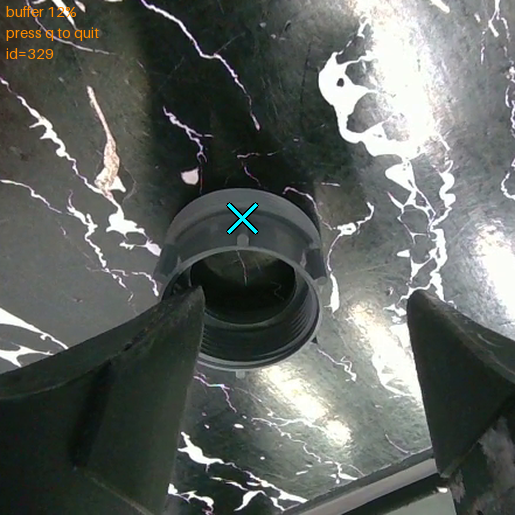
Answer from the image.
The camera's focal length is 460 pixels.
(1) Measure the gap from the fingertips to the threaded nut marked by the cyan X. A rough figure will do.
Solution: 0.03 m.
